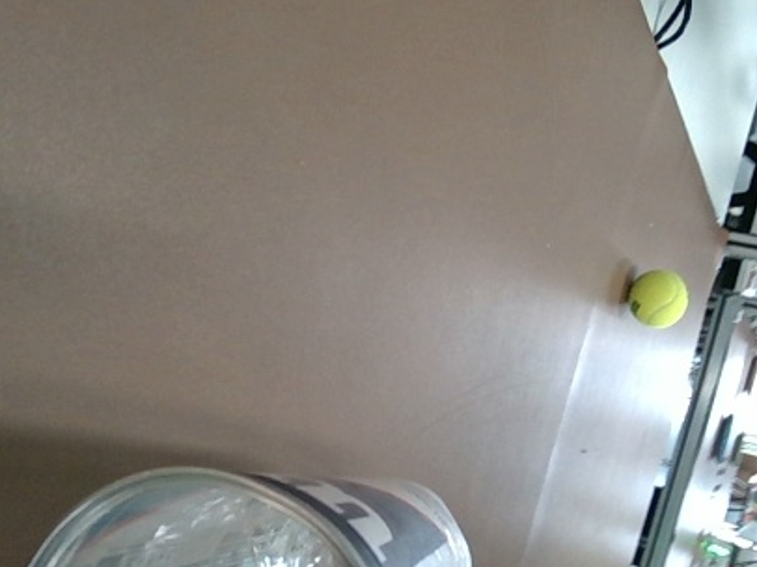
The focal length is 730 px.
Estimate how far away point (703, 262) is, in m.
1.35
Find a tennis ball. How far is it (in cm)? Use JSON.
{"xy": [659, 291], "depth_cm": 83.8}
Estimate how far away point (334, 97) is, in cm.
30.6
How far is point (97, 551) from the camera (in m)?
0.18
